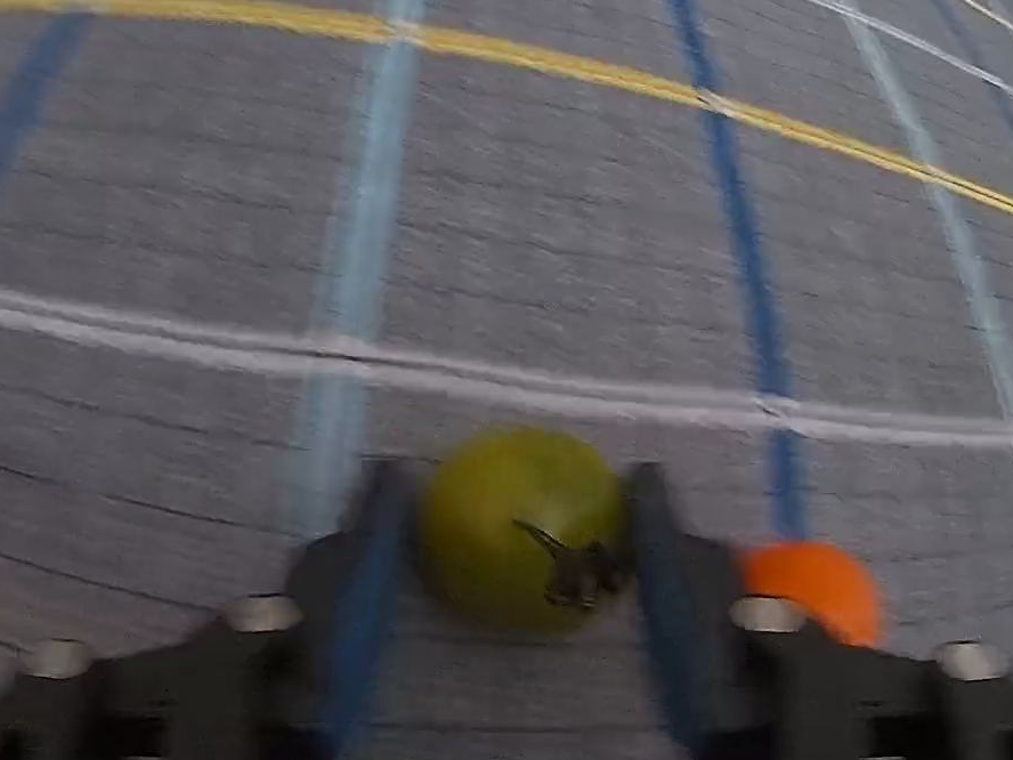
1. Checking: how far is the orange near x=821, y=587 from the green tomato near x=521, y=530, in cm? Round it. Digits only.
6
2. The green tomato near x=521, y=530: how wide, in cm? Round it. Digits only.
3
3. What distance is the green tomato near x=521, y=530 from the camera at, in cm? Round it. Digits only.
10
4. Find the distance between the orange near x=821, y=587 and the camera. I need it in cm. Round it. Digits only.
11
